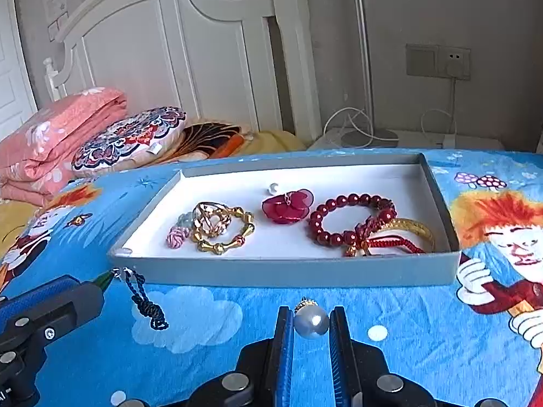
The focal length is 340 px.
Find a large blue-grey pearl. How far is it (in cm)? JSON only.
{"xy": [310, 320], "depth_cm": 11.8}
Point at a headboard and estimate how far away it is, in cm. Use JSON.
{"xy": [156, 36], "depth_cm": 93.5}
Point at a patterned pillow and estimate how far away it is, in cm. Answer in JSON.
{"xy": [138, 138], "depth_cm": 74.9}
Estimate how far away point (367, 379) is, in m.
0.079
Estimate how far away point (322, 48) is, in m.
0.833
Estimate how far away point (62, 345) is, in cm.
21.8
